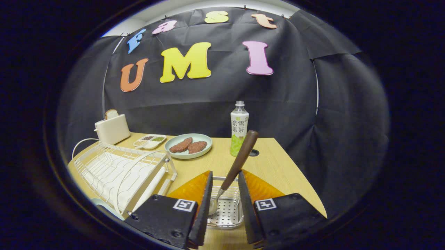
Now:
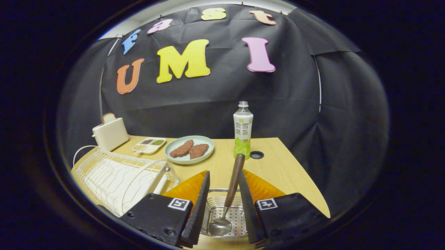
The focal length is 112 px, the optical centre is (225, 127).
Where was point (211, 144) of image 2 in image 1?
[209, 142]
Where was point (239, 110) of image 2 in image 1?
[236, 109]
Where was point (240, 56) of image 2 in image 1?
[240, 59]
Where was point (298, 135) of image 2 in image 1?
[294, 137]
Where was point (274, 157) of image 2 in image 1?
[269, 156]
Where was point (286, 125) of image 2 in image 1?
[282, 126]
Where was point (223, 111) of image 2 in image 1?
[222, 112]
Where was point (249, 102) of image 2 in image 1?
[246, 102]
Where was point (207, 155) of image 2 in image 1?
[205, 151]
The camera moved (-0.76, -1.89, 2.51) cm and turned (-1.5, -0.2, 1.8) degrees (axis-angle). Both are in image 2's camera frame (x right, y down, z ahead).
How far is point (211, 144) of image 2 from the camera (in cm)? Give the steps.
In image 1: (209, 142)
Lens distortion: small
With the camera's turn undone = (209, 142) rotated by (1.5, 0.2, -1.8) degrees = (210, 140)
Shift in y = 140 - 144 = -4 px, too small to triangulate
Depth by eye ≈ 44.3 cm
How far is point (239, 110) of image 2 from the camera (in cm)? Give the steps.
In image 1: (236, 109)
Lens distortion: small
With the camera's turn undone = (236, 109) rotated by (1.5, 0.2, -1.8) degrees = (236, 106)
Shift in y = 106 - 110 = -4 px, too small to triangulate
Depth by eye ≈ 30.3 cm
